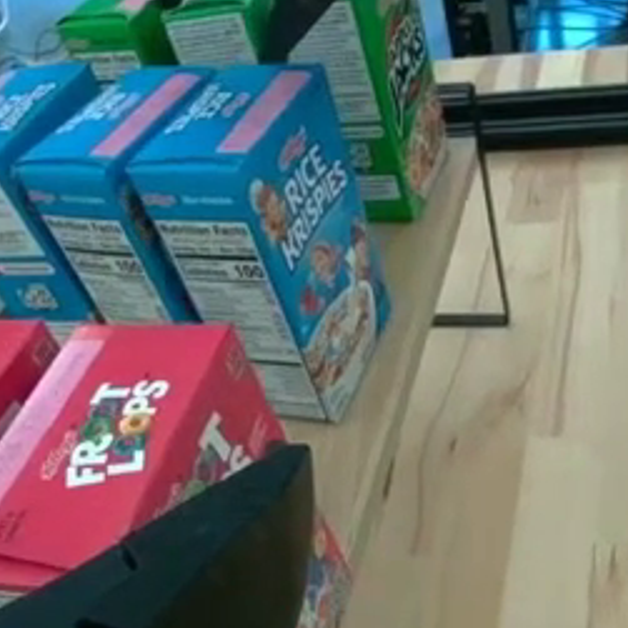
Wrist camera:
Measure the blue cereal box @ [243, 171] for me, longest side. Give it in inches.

5.3

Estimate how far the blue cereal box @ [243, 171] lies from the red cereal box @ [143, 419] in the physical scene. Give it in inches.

4.1

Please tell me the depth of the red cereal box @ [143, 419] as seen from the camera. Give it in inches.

6.9

